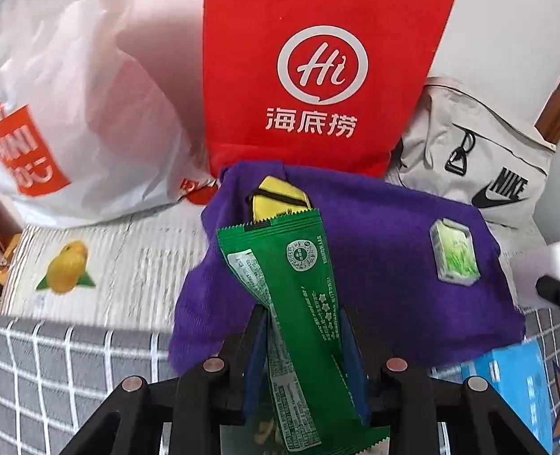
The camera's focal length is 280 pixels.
Operator: Say how much deeper pixel (470, 135) sits than pixel (138, 106).
Robot: 0.081 m
Operator: depth from camera for pixel (76, 190)
Robot: 0.198 m
Operator: How far would I have to move to get from pixel (470, 135) to pixel (138, 106) in a straight line?
Robot: 0.385 m
Operator: Which of these is closer to the viewer: pixel (315, 348) or pixel (465, 348)?
Robot: pixel (315, 348)
Operator: Taking pixel (255, 22) as the closer one, how much farther is pixel (531, 239)?
Robot: 0.176 m
